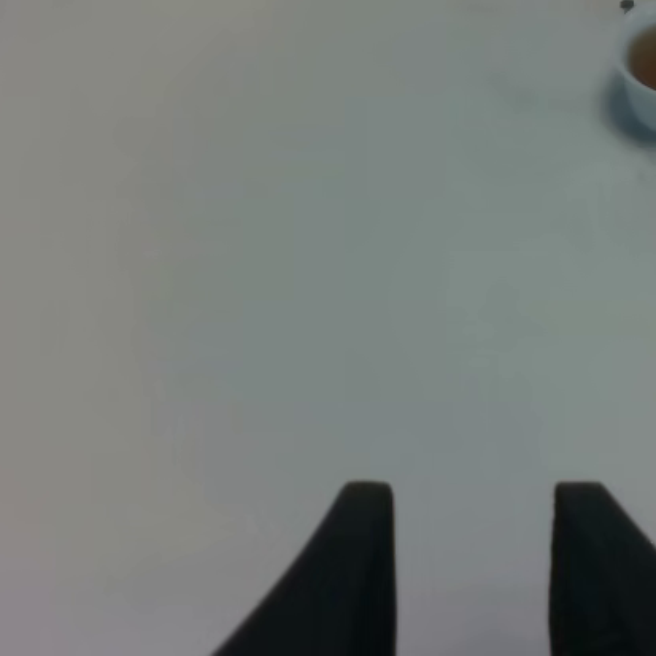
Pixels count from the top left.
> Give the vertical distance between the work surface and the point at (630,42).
3.1 cm.
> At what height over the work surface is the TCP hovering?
21.2 cm.
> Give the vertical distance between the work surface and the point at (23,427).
0.0 cm.
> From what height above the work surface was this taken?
33.3 cm.
